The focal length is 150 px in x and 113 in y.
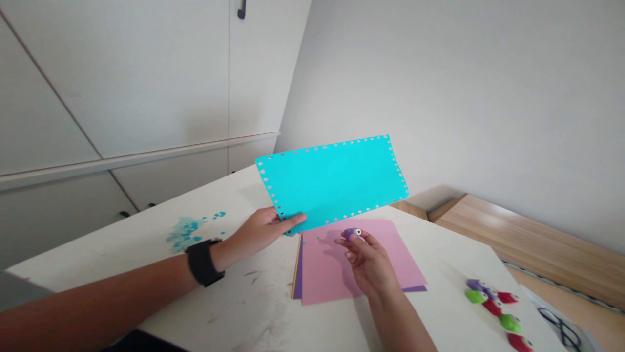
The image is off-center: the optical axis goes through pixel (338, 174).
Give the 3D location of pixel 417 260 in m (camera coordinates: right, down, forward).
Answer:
(0.218, 0.317, 0.420)

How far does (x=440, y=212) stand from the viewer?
41.45 inches

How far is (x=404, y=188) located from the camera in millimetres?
370

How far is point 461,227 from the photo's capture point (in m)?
1.003

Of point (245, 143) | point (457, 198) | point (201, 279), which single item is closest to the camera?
point (201, 279)

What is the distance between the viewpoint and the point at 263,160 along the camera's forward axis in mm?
244

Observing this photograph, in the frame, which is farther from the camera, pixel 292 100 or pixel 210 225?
pixel 292 100

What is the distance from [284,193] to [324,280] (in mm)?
239

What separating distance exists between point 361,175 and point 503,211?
1.195 m

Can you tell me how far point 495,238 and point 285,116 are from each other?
172.5 cm

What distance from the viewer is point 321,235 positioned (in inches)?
15.10

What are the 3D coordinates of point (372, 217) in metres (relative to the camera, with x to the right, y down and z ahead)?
(0.118, 0.198, 0.525)

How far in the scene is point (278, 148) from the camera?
3.632ft

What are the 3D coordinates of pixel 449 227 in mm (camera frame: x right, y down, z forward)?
(746, 473, 1018)

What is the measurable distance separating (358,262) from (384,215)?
0.277 meters

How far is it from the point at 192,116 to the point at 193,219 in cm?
46.9

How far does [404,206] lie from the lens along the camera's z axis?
3.823ft

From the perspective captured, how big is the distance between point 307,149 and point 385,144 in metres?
0.189

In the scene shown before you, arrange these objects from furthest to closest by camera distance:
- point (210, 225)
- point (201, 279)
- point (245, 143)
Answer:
point (245, 143) > point (210, 225) > point (201, 279)

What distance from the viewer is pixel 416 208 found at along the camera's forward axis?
3.938 ft

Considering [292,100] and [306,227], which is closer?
[306,227]

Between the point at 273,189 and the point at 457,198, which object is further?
the point at 457,198

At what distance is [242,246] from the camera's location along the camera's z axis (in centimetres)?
23.3
